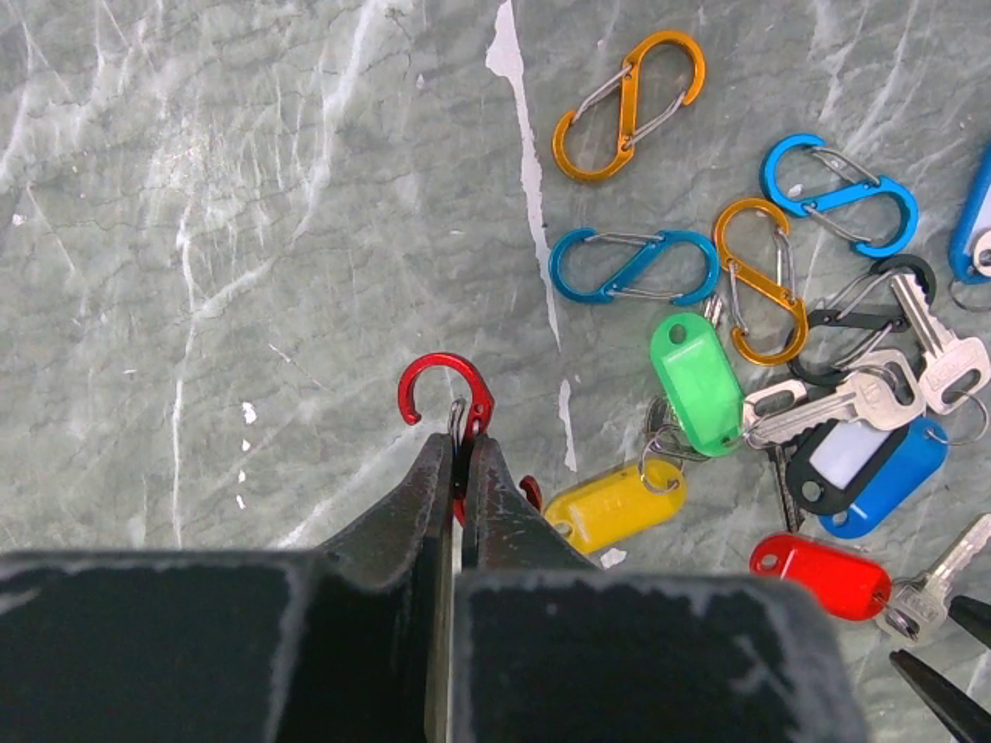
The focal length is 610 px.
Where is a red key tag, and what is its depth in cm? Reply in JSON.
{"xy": [852, 587], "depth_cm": 20.3}
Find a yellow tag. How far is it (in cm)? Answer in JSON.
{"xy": [607, 510], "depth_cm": 19.8}
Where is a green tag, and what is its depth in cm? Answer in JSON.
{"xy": [689, 359], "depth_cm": 18.8}
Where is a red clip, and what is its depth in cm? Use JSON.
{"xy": [480, 414], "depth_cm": 15.2}
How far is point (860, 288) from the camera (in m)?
0.189
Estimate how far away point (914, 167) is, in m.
0.184
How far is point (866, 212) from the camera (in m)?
0.186
